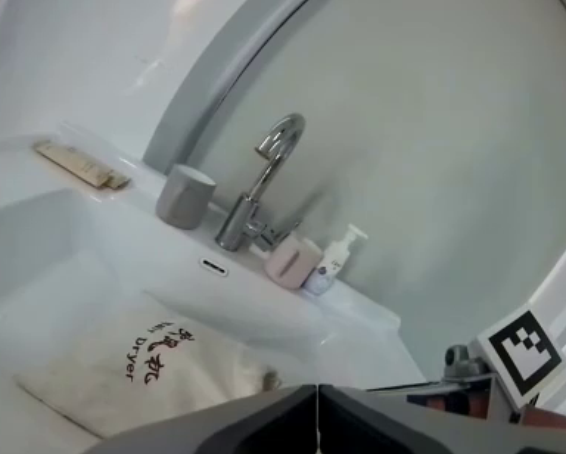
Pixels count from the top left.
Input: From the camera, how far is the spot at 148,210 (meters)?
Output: 0.386 meters
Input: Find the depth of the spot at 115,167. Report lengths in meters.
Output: 0.429 meters
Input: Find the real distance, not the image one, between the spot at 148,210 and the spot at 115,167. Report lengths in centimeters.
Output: 15.2 centimeters
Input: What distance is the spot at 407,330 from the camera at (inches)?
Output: 27.6 inches
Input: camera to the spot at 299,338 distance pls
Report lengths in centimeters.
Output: 41.8 centimeters
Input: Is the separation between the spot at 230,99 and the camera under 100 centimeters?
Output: yes
